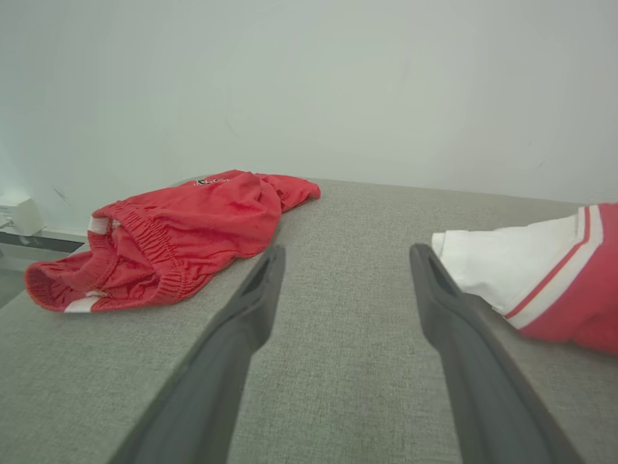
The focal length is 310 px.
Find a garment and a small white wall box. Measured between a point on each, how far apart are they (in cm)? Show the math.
Garment: at (169, 234), depth ≈ 24.5 cm
Small white wall box: at (15, 208), depth ≈ 69.5 cm
Offset across the image ≈ 65.1 cm
Depth offset = 69.5 - 24.5 = 45.0 cm
Total distance = √(offset across the image² + depth offset²) = √(65.1² + 45.0²) = 79.1 cm
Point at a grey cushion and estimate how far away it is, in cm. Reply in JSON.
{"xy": [46, 384], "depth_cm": 17.9}
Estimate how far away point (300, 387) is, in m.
0.181
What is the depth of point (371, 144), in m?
0.565
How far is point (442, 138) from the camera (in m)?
0.545
